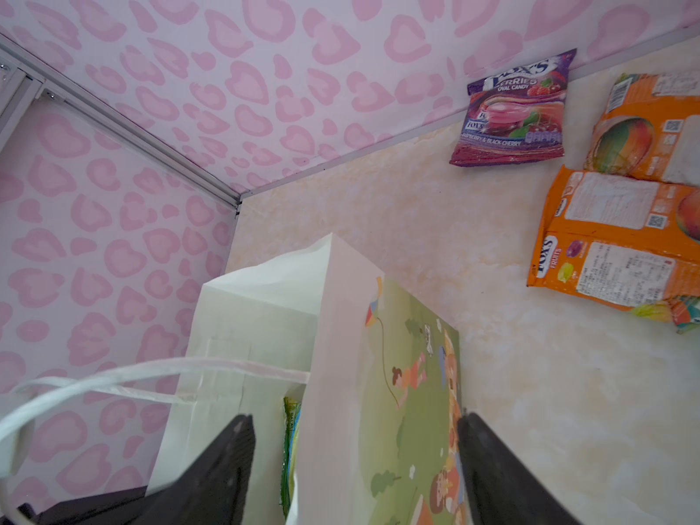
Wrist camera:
The depth gap between point 353,258 and the farther point 456,200 is 23.4 cm.
distance from point 569,92 to point 219,25 is roughly 48.3 cm
Between point 43,160 and point 569,92, the greater distance from the camera belongs to point 43,160.
In this image, the depth of point 379,148 is roughly 54.1 cm.
Between point 219,25 and point 667,256, the one closer to the camera is point 667,256.
